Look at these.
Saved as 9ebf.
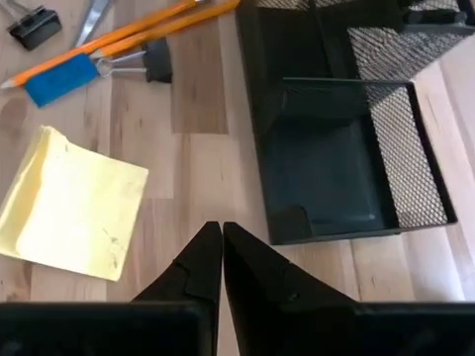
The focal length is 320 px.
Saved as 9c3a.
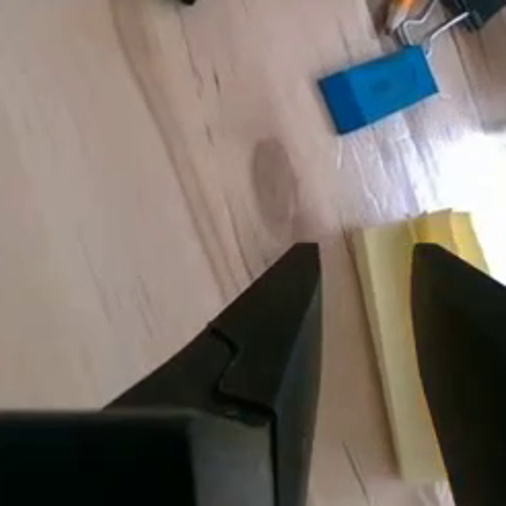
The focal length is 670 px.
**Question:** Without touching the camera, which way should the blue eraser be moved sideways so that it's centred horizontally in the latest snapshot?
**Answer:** left

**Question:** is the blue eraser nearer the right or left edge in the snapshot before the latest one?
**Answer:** left

